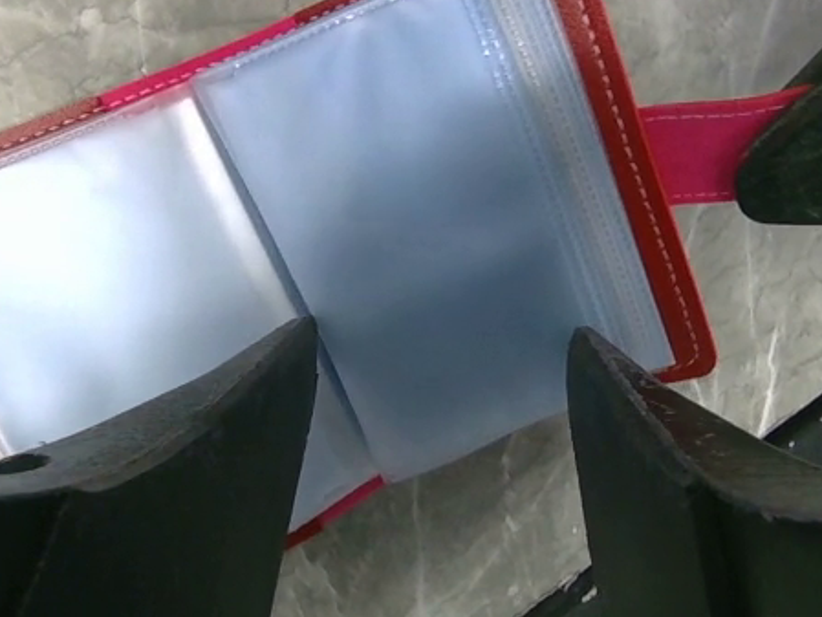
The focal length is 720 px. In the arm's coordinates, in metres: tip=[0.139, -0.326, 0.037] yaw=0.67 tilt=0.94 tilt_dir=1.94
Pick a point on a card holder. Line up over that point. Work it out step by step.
Card holder: pixel (411, 163)
Where the gripper would land: (439, 340)
Offset right in the image ≈ -0.008 m
Offset up in the image ≈ 0.035 m
Image right, in the arm's axes = (cos(yaw), sin(yaw)) = (cos(0.67), sin(0.67)) = (0.784, 0.621)
Image up, in the arm's axes = (-sin(yaw), cos(yaw)) = (-0.621, 0.784)
Move = offset right × image right + offset up × image up = -0.008 × (0.784, 0.621) + 0.035 × (-0.621, 0.784) = (-0.028, 0.022) m
Target = tip + move = (0.139, -0.326) + (-0.028, 0.022) = (0.111, -0.304) m
Length of the move = √((-0.028)² + 0.022²) = 0.036 m
Lined up already (within 0.02 m)? 0.036 ≥ 0.02, so no
